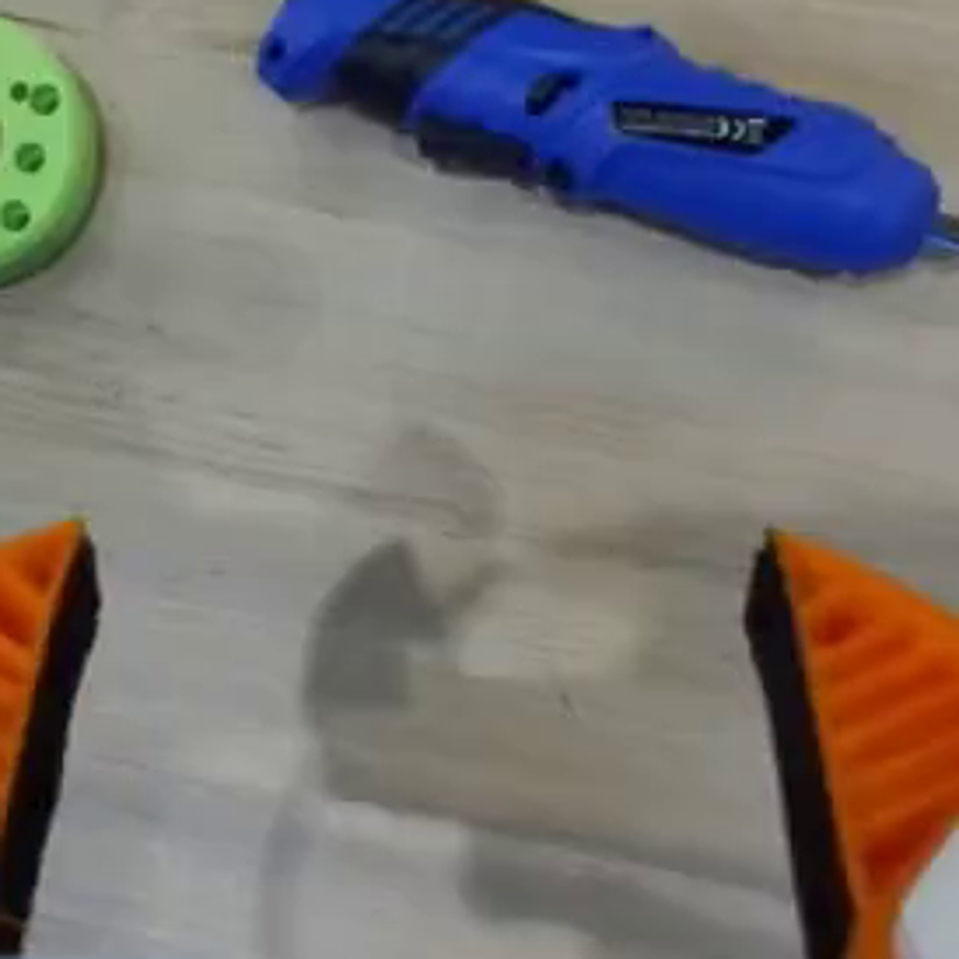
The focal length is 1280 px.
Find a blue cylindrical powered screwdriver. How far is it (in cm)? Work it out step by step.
Location: (561, 103)
Opposite edges: (614, 206), (665, 39)
Span in the image = √((665 - 614)² + (206 - 39)²) = 175 px
True span ≈ 5.0 cm
Distance from the camera = focal length · true span / span in the image = 1280 · 5.0 / 175 = 36.6 cm
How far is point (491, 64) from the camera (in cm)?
37.4
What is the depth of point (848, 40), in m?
0.40
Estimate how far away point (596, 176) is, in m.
0.37
